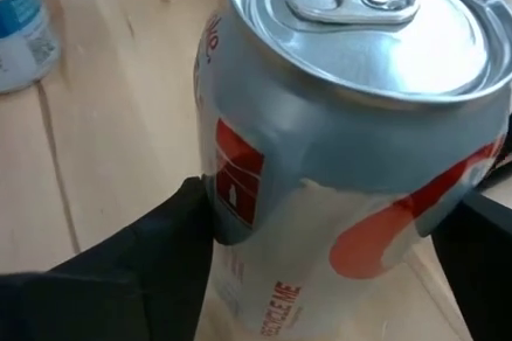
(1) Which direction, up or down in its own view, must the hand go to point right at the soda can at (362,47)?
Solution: Up, in the camera frame.
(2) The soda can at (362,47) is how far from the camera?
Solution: That's 2.5 inches.
